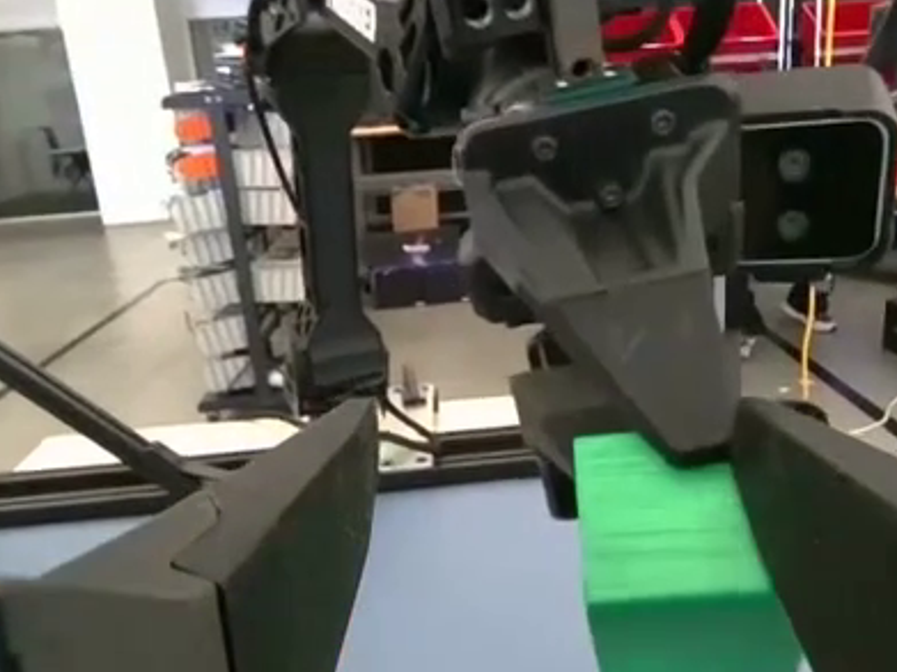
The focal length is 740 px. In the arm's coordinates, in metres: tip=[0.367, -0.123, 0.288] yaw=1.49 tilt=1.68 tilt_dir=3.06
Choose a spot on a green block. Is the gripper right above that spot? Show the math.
Green block: pixel (689, 620)
Spot straight below the gripper: (560, 529)
Gap right in the picture: about 0.017 m
Gap up in the picture: about -0.012 m
Picture right, in the arm's axes = (cos(yaw), sin(yaw)) = (cos(1.49), sin(1.49)) = (0.081, 0.997)
Picture up, in the arm's axes = (-sin(yaw), cos(yaw)) = (-0.997, 0.081)
Move = gap right * picture right + gap up * picture up = 0.017 * (0.081, 0.997) + (-0.012) * (-0.997, 0.081) = (0.013, 0.016) m
Target = tip + move = (0.367, -0.123) + (0.013, 0.016) = (0.380, -0.107) m
Distance to move = sqrt(0.013^2 + 0.016^2) = 0.021 m
Lined up (within 0.02 m)? 0.021 >= 0.02, so no
